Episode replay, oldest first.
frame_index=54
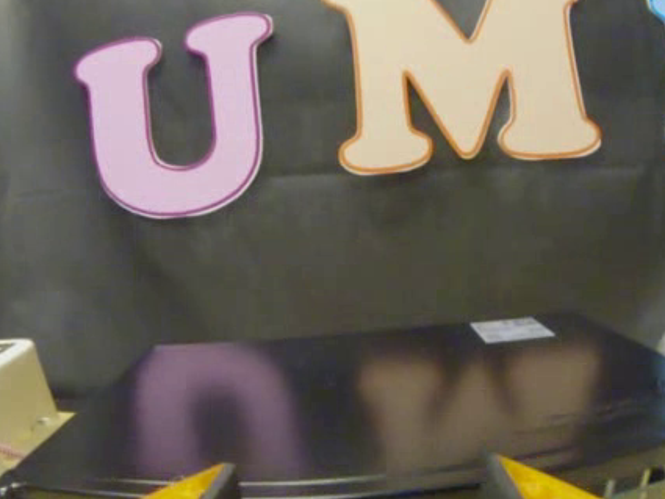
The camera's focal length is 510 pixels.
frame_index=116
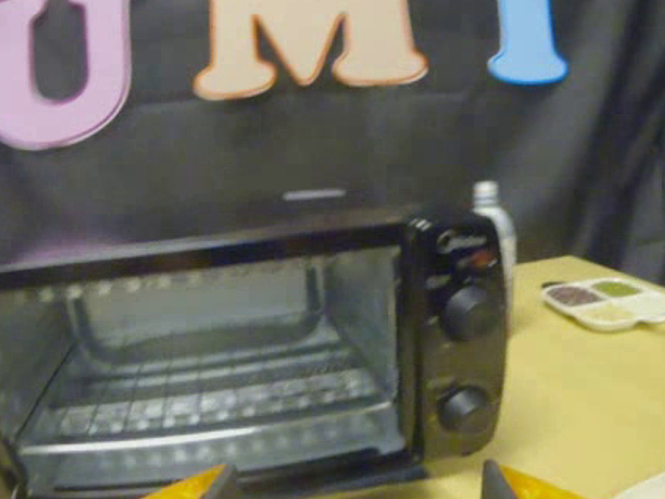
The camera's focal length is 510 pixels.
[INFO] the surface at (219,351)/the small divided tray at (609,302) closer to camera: The surface at (219,351)
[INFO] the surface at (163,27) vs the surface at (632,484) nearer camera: The surface at (632,484)
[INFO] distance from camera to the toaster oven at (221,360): 43.3 centimeters
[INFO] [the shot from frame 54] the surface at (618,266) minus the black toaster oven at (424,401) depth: 40.1 centimeters
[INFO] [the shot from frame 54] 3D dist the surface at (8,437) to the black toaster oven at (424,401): 39.0 centimeters
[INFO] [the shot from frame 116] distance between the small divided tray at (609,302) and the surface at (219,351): 45.5 centimeters
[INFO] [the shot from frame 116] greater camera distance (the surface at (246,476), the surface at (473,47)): The surface at (473,47)
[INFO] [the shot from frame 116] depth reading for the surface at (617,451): 31.0 centimeters
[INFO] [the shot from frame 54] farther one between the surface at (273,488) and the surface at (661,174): The surface at (661,174)
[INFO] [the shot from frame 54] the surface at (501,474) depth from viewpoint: 12.9 centimeters
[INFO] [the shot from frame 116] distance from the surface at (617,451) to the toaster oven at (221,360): 33.7 centimeters
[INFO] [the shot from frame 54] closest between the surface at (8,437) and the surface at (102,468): The surface at (102,468)
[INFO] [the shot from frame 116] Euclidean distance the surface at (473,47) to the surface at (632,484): 73.7 centimeters
